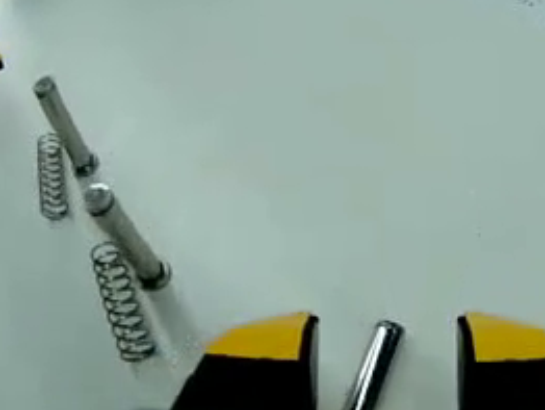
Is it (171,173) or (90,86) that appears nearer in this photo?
(171,173)

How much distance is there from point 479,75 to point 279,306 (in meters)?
0.183

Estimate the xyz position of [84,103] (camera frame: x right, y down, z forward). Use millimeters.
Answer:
(-125, -58, 262)

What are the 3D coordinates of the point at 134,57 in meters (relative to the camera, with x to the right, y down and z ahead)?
(-0.101, -0.096, 0.285)

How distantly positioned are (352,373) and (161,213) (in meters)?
0.112

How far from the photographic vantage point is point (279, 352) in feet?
0.320

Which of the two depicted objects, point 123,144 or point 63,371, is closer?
point 63,371

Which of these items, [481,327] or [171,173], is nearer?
[481,327]

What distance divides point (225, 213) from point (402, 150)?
0.093 m

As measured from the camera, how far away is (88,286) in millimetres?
189

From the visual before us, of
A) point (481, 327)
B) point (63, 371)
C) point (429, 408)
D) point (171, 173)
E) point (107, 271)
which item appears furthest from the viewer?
point (171, 173)

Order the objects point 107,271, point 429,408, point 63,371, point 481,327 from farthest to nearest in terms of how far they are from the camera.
point 107,271
point 63,371
point 429,408
point 481,327

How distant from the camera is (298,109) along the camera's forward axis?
238 mm

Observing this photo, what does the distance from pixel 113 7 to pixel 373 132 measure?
0.256 m

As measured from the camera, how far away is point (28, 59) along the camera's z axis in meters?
0.304

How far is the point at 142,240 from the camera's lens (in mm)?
169

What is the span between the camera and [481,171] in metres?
0.199

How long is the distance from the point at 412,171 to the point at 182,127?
0.126m

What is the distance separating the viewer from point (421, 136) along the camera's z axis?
0.713 ft

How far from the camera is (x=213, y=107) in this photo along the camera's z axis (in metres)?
0.246

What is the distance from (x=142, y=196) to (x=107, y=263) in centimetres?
4.0

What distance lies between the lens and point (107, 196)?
0.469 ft

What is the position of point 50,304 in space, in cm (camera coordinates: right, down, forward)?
(-10.6, 5.1, 18.5)
